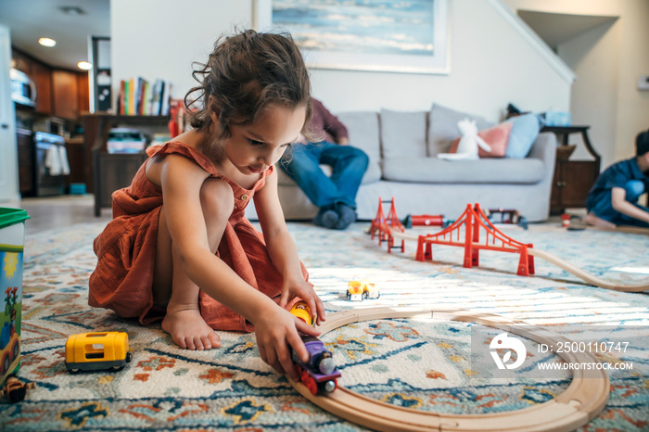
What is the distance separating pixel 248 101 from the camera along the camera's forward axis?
625 millimetres

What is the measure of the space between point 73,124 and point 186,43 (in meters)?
5.61

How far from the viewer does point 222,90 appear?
66 cm

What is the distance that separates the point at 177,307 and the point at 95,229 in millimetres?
1795

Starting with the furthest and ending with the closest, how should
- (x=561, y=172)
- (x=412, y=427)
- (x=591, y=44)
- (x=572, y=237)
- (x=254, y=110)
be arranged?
(x=591, y=44) → (x=561, y=172) → (x=572, y=237) → (x=254, y=110) → (x=412, y=427)

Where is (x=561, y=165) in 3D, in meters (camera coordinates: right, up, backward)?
(1.82, 0.39, -3.26)

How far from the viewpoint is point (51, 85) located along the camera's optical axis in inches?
265

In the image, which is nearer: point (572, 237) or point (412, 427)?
point (412, 427)

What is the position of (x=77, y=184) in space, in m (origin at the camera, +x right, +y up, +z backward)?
(-4.11, 0.52, -7.04)

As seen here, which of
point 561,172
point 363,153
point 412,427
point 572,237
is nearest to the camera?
point 412,427

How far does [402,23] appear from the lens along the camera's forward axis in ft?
11.1

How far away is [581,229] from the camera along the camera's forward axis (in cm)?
241

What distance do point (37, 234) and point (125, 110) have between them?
48.6 inches

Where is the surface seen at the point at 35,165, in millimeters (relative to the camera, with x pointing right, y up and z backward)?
(-3903, 683, -5715)

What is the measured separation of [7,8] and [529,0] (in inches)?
219

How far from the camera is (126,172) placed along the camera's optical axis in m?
2.91

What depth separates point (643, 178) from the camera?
2398mm

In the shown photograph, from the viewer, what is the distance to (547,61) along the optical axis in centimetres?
363

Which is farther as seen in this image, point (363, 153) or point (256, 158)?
point (363, 153)

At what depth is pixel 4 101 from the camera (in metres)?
4.70

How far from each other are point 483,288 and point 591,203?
1924 mm

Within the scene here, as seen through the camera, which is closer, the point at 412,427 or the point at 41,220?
the point at 412,427

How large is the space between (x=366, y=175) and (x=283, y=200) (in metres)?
0.54
